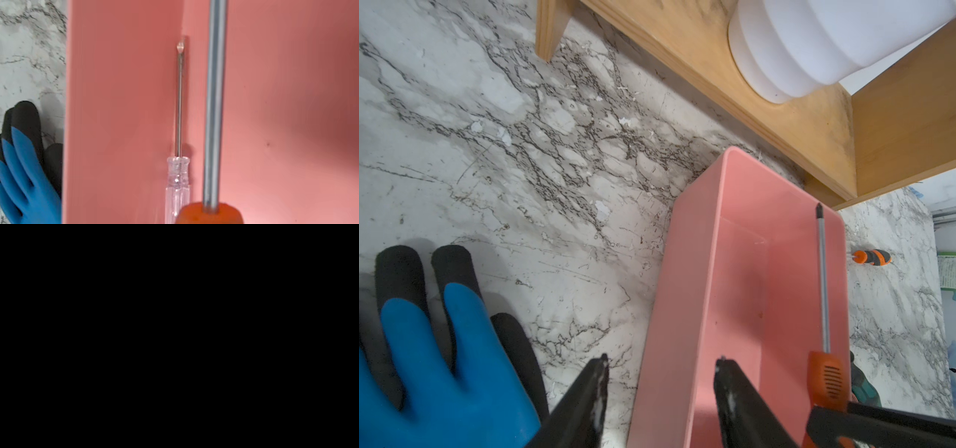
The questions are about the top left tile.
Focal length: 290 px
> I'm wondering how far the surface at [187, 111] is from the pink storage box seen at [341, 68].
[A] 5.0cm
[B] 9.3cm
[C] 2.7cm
[B] 9.3cm
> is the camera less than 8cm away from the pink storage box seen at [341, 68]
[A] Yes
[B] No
[B] No
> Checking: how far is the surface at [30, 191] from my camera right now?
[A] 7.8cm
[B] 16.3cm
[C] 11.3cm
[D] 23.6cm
[D] 23.6cm
